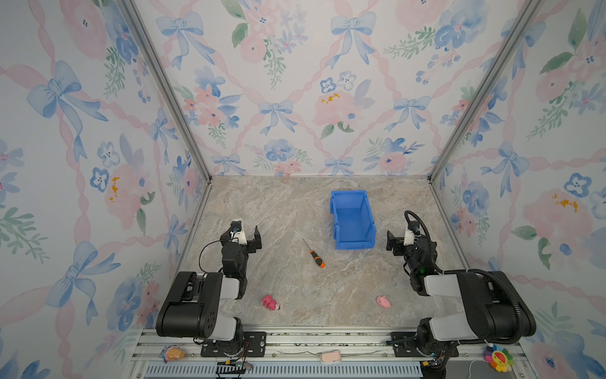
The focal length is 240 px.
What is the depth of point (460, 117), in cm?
99.3
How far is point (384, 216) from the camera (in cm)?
107.6
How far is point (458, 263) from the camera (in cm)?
95.7
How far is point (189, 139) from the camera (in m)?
1.043
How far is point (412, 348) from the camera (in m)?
0.745
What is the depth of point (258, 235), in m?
0.835
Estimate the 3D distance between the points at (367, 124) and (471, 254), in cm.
69.8
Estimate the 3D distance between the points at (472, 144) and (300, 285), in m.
0.903
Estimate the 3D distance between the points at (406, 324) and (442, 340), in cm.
18.7
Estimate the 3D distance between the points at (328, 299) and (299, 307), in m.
0.109
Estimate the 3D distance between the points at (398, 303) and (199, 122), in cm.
107.0
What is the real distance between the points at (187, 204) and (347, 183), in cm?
77.7
